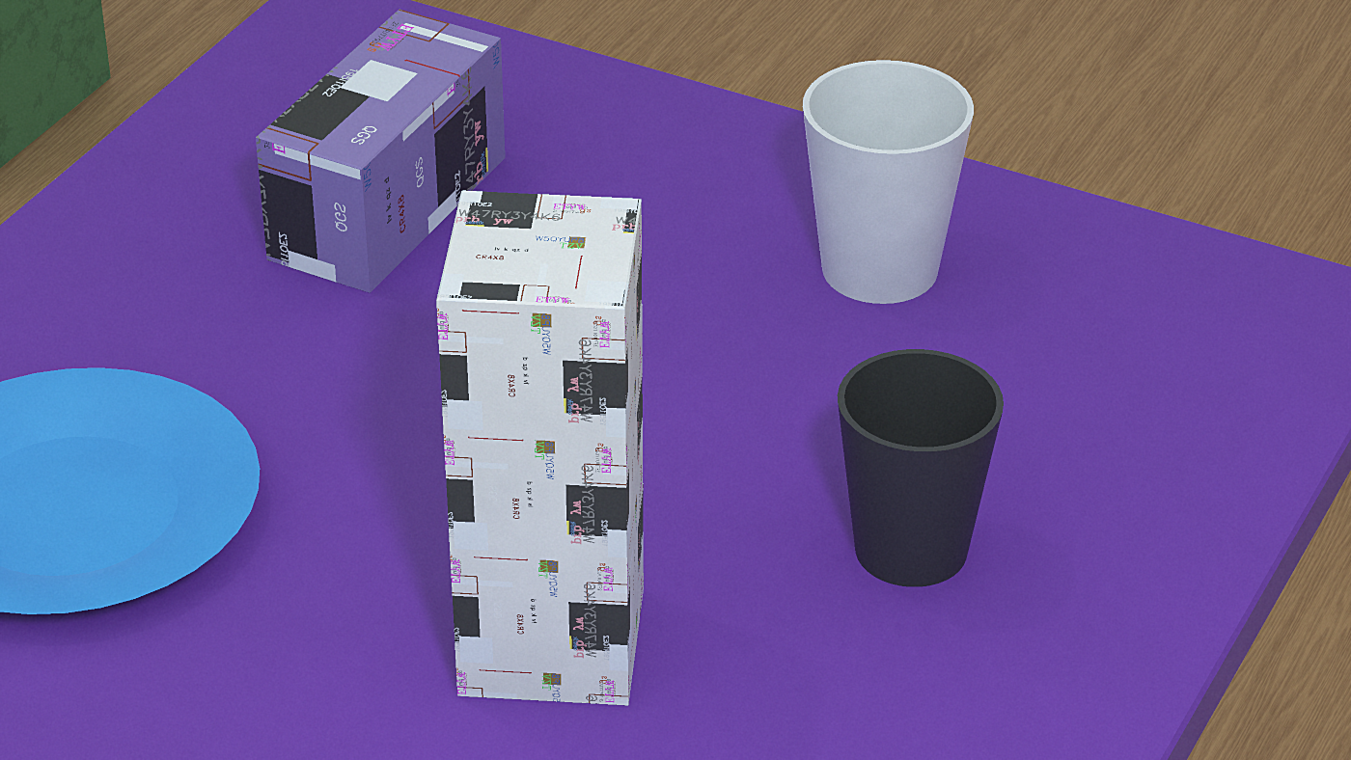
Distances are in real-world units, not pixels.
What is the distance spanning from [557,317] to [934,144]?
33.6 cm

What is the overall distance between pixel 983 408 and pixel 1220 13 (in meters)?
1.744

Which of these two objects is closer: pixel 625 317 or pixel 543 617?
pixel 625 317

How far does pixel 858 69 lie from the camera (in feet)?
5.111

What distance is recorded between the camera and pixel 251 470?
144.2 centimetres

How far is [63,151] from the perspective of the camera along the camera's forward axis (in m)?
2.864

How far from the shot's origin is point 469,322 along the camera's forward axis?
4.029 ft

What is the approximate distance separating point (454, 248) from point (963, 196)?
1.489 feet

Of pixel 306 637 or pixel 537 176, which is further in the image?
pixel 537 176

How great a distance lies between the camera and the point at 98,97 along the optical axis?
9.624 feet

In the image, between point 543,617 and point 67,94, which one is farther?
point 67,94

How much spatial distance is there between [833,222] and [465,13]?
61.21 inches

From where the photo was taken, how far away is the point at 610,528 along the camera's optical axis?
1285mm

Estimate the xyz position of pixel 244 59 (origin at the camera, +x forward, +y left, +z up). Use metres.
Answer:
(1.737, 0.230, 0.171)

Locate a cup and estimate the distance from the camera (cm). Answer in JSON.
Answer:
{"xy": [916, 485], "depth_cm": 135.8}

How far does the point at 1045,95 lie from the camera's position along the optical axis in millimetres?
2939

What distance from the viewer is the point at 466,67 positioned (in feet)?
5.233

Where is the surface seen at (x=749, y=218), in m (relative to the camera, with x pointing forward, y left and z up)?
(1.622, -0.037, 0.081)
